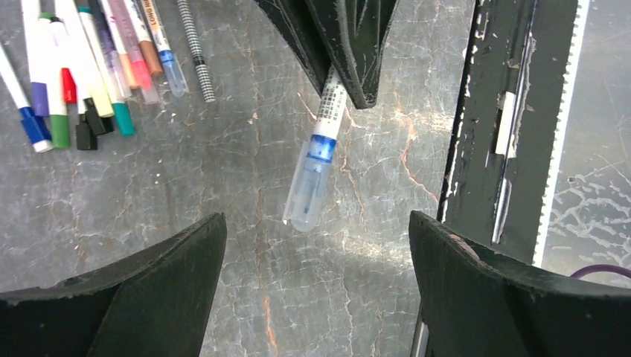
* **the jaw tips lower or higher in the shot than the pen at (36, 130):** Lower.
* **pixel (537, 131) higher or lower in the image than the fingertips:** Higher.
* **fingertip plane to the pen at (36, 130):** 139 millimeters.
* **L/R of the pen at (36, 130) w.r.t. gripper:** Left.
